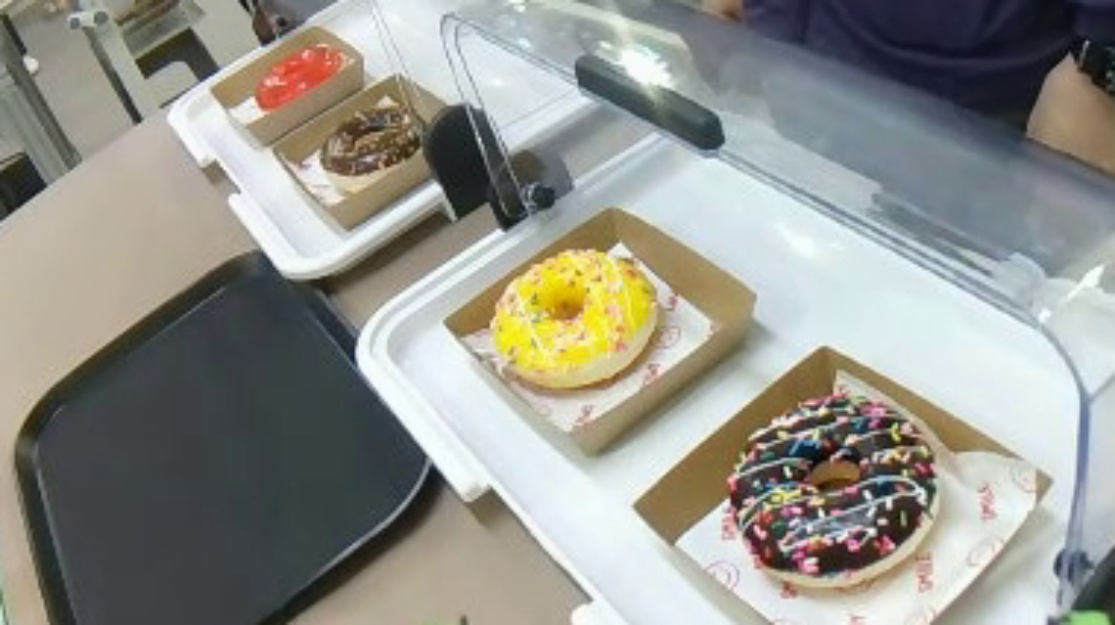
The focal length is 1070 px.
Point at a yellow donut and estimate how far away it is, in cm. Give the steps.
Pixel: (573, 324)
Edges: (493, 340), (656, 299)
Size in pixels = √((656 − 493)² + (340 − 299)²) = 168 px
True size ≈ 9.0 cm
Depth = focal length × true size ÷ size in pixels = 1070 × 9.0 ÷ 168 = 57.3 cm
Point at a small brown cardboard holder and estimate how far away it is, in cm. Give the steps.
Pixel: (696, 280)
Edges: (510, 399), (691, 250)
Size in pixels = √((691 − 510)² + (399 − 250)²) = 234 px
True size ≈ 13.0 cm
Depth = focal length × true size ÷ size in pixels = 1070 × 13.0 ÷ 234 = 59.4 cm
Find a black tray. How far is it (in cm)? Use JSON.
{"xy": [212, 468], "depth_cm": 62.2}
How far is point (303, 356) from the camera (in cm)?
67.3
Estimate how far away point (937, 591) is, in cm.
42.0
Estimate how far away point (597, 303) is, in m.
0.564
